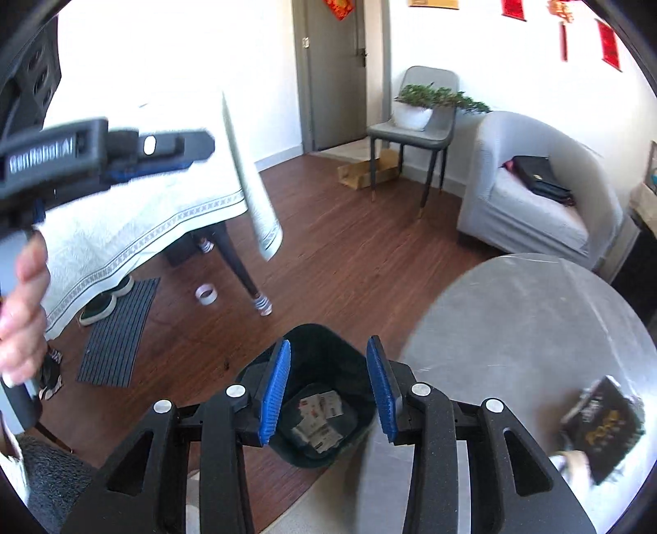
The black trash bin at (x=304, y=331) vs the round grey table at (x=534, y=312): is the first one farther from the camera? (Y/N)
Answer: Y
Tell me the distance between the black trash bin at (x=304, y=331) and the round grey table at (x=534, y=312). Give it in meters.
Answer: 0.385
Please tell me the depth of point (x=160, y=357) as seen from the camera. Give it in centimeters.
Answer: 72.6
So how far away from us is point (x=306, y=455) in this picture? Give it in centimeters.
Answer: 50.2
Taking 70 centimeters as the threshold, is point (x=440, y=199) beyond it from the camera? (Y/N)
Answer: Y
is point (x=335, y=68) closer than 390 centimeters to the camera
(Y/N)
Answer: Y
